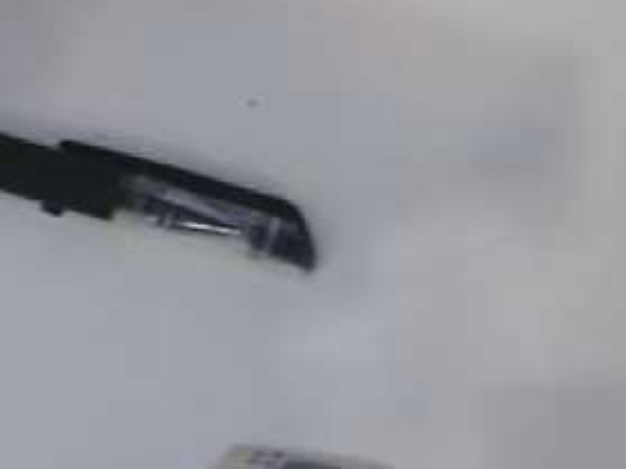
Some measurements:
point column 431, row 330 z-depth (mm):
217
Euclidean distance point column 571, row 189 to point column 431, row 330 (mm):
40
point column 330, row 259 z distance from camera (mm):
216
